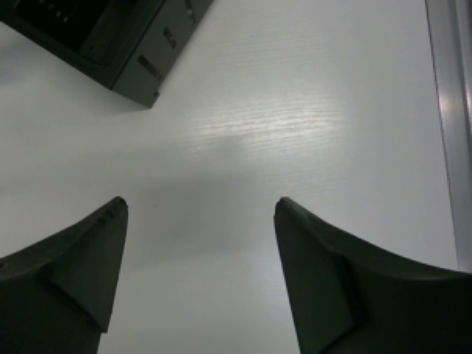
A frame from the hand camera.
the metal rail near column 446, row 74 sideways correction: Right: 261mm
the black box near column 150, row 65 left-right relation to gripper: Left
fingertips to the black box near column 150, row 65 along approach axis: 161mm
